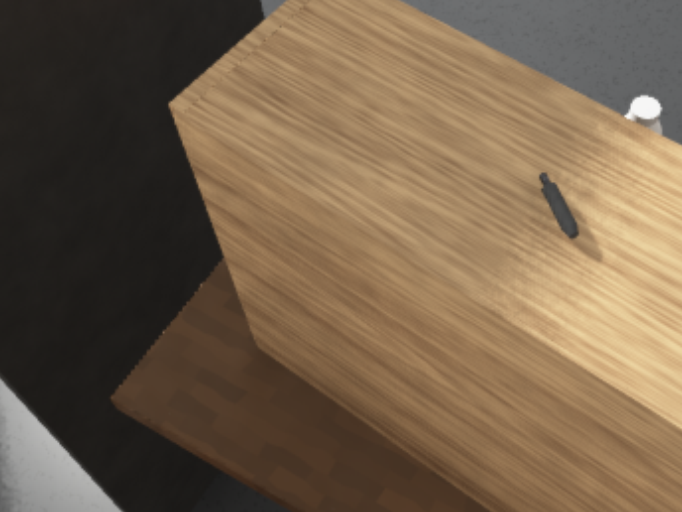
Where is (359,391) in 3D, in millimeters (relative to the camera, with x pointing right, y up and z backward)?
(18, -121, -867)

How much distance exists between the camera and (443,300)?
0.61m

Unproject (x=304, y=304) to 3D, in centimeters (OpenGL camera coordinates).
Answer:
(-2.9, -3.9, -79.4)

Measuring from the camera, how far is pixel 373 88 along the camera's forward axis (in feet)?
2.23

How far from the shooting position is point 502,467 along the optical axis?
2.503 ft

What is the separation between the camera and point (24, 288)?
1.13m

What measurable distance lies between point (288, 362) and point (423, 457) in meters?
0.16

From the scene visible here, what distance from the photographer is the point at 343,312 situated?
746 millimetres

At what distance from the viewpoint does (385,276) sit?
644mm

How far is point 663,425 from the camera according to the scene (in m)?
0.54

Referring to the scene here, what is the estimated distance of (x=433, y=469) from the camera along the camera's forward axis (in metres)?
0.89

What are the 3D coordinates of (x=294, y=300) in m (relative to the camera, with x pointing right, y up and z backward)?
(-0.037, -0.037, -0.803)

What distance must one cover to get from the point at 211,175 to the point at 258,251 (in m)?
0.08

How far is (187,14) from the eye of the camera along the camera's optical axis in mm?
1162
